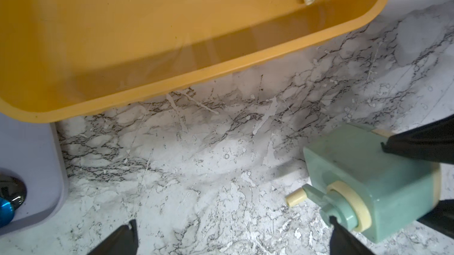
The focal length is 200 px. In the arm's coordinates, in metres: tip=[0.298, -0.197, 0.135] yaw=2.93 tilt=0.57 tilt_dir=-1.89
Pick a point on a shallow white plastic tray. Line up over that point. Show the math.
Shallow white plastic tray: at (14, 147)
Going straight down, the gripper lands at: (219, 181)
Gap right in the image ≈ -0.215 m
Gap up in the image ≈ 0.035 m
Image right, in the arm's axes = (cos(yaw), sin(yaw)) = (cos(2.93), sin(2.93)) = (-0.978, 0.210)
Image up, in the arm's axes = (-sin(yaw), cos(yaw)) = (-0.210, -0.978)
Move = gap right × image right + gap up × image up = -0.215 × (-0.978, 0.210) + 0.035 × (-0.210, -0.978) = (0.203, -0.079) m
Target = tip + move = (0.298, -0.197) + (0.203, -0.079) = (0.501, -0.276) m
Length of the move = √(0.203² + (-0.079)²) = 0.218 m
Lined up before the move (within 0.02 m)? 0.218 ≥ 0.02, so no
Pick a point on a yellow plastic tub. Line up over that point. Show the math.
Yellow plastic tub: at (99, 22)
Going straight down, the gripper lands at: (219, 181)
Gap right in the image ≈ -0.135 m
Gap up in the image ≈ 0.164 m
Image right, in the arm's axes = (cos(yaw), sin(yaw)) = (cos(2.93), sin(2.93)) = (-0.978, 0.210)
Image up, in the arm's axes = (-sin(yaw), cos(yaw)) = (-0.210, -0.978)
Move = gap right × image right + gap up × image up = -0.135 × (-0.978, 0.210) + 0.164 × (-0.210, -0.978) = (0.098, -0.189) m
Target = tip + move = (0.298, -0.197) + (0.098, -0.189) = (0.396, -0.386) m
Length of the move = √(0.098² + (-0.189)²) = 0.213 m
Lined up before the move (within 0.02 m)? 0.213 ≥ 0.02, so no
